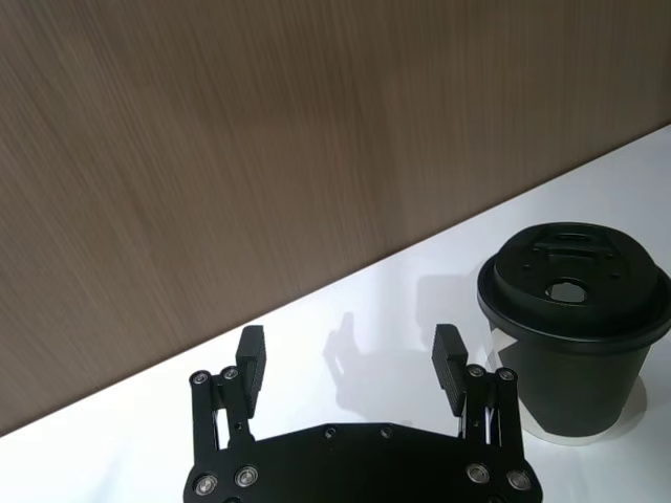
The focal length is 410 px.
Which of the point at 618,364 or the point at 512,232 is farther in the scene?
the point at 512,232

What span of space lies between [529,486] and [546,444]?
16.6cm

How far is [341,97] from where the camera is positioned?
0.37 m

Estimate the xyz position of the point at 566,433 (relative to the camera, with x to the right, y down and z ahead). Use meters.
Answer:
(0.131, 0.101, 0.231)

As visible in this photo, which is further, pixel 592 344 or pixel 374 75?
pixel 374 75

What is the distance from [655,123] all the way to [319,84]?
546 millimetres

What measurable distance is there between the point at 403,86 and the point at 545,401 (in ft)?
0.98

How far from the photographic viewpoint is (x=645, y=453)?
0.22 meters

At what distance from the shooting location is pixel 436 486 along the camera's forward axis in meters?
0.10

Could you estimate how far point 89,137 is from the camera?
29.3 centimetres

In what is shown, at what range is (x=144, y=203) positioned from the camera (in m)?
0.33

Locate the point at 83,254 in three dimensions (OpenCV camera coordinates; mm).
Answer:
(-196, 0, 320)

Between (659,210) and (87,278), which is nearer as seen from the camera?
(87,278)

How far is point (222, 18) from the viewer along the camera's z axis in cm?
30.3

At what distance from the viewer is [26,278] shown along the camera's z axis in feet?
1.01

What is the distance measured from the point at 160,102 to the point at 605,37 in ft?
1.67

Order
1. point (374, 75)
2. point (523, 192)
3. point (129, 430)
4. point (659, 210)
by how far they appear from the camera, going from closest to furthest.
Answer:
point (129, 430) → point (374, 75) → point (659, 210) → point (523, 192)

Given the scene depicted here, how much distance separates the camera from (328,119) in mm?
371

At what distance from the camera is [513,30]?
1.394 ft

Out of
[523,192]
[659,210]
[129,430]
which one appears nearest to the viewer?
[129,430]

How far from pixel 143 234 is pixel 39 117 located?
0.346 ft

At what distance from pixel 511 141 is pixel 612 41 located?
18.2 cm

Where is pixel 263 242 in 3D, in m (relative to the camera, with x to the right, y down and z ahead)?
(-0.066, -0.011, 0.387)
